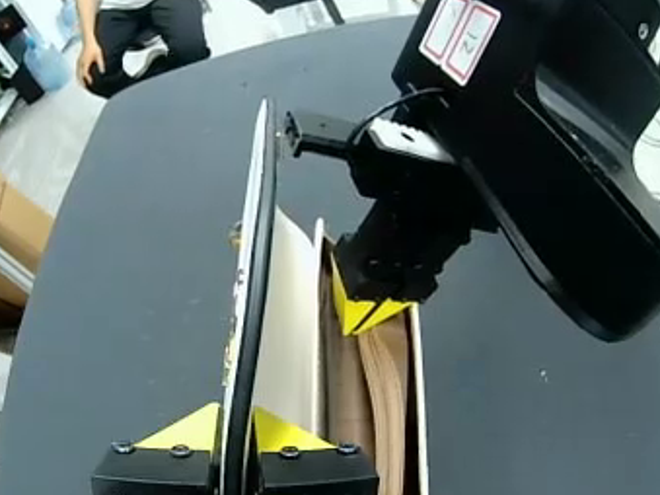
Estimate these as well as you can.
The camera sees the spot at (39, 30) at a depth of 2.747 metres.
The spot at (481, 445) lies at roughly 0.263 metres from the camera.
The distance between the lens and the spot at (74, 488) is 0.275 metres.
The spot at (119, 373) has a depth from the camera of 0.338 metres.
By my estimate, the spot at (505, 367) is 0.291 metres from the camera.
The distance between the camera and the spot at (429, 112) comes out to 0.114 metres.
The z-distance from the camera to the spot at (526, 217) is 0.083 metres.
